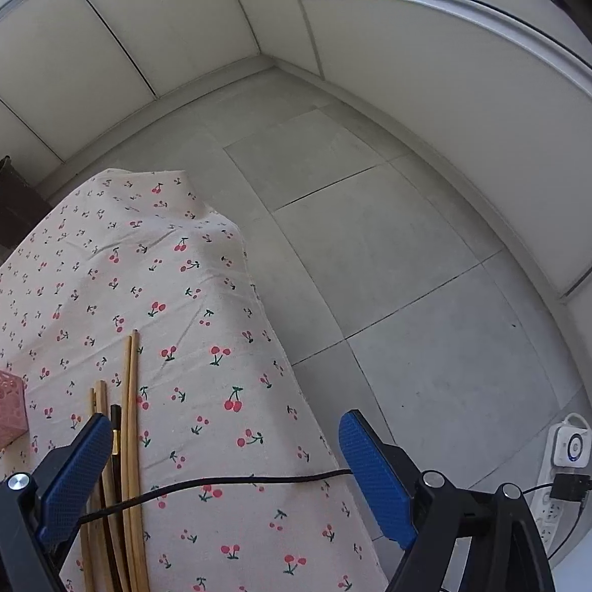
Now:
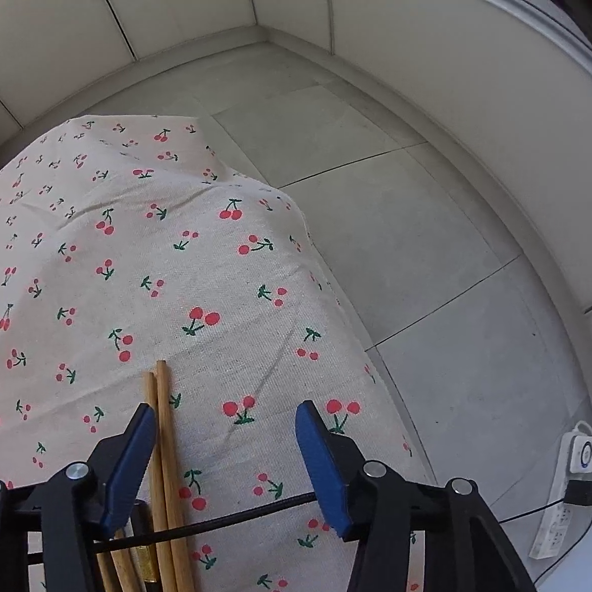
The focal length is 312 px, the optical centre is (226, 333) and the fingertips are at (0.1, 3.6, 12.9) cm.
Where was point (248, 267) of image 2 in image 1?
[183, 278]
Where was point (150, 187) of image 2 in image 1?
[138, 233]
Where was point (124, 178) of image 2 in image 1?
[125, 228]
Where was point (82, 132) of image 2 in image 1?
[102, 190]
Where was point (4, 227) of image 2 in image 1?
[55, 257]
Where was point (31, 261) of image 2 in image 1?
[72, 279]
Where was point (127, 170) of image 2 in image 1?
[127, 222]
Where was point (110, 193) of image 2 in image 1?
[117, 237]
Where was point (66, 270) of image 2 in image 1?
[92, 284]
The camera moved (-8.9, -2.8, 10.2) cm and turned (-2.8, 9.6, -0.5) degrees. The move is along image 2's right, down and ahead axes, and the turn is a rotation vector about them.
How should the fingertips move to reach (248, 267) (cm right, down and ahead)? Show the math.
Match in image 1: (183, 278)
Lens distortion: small
Without the rotation = (183, 278) rotated by (2.8, -9.6, 0.5) degrees = (128, 259)
Parallax in x = 128 − 248 = -120 px
Pixels from centre = 128 − 226 = -98 px
Depth = (focal length × move right − pixels from centre × move ahead) / parallax = (312 × (-8.9) − (-98) × 10.2) / (-120) = (-2776.8 − (-999.6)) / (-120) = -1777.2 / (-120) = 14.8 cm
Right of the camera = (x − centre x) × depth / focal length = (248 − 226) × 14.8 / 312 = 1.0 cm
Down from the camera = (y − centre y) × depth / focal length = (267 − 333) × 14.8 / 312 = -3.1 cm
Offset = (right, down, depth) − fingertips = (1.0, -3.1, 14.8) − (0.1, 3.6, 12.9) = (0.9, -6.7, 1.9) cm
Between the fingers? no
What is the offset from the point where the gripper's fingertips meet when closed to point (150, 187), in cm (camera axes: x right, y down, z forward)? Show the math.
Match in image 1: (138, 233)
Lens distortion: significant, but it mostly cancels in the depth
Without the rotation = (138, 233) rotated by (2.8, -9.6, 0.5) degrees = (77, 208)
Parallax in x = 77 − 150 = -73 px
Pixels from centre = 77 − 226 = -149 px
Depth = (focal length × move right − pixels from centre × move ahead) / parallax = (312 × (-8.9) − (-149) × 10.2) / (-73) = (-2776.8 − (-1519.8)) / (-73) = -1257 / (-73) = 17.2 cm
Right of the camera ≈ -4.7 cm
Down from the camera ≈ -8.9 cm
Offset = (right, down, depth) − fingertips = (-4.7, -8.9, 17.2) − (0.1, 3.6, 12.9) = (-4.8, -12.5, 4.3) cm
Between the fingers? no
